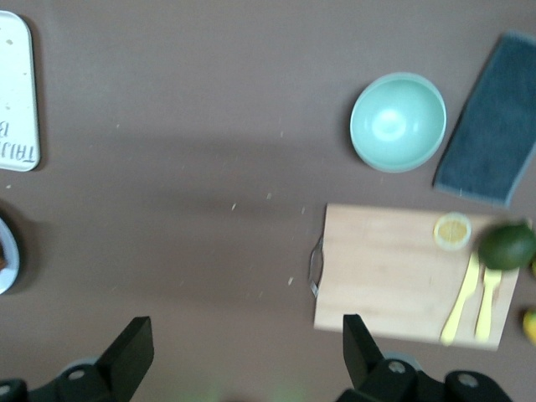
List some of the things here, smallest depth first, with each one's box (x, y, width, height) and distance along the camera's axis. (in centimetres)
- green avocado: [478, 222, 58, 49], 47.0 cm
- blue towel: [434, 31, 102, 176], 49.8 cm
- turquoise bowl: [350, 72, 96, 101], 49.9 cm
- yellow lemon: [433, 212, 39, 38], 52.8 cm
- yellow knife: [475, 268, 27, 74], 53.7 cm
- yellow knife: [440, 252, 40, 93], 54.7 cm
- wooden cutting board: [314, 204, 204, 145], 55.9 cm
- white plate: [0, 11, 40, 161], 59.2 cm
- white plate: [0, 219, 19, 75], 61.6 cm

